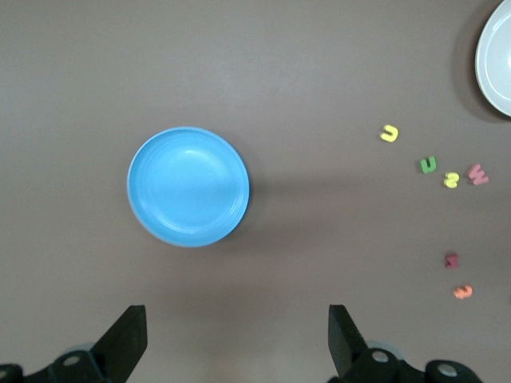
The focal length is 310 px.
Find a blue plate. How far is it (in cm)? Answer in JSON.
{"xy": [187, 175], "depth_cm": 51.2}
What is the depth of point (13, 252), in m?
0.548
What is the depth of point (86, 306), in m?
0.572
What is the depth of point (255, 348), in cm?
59.5
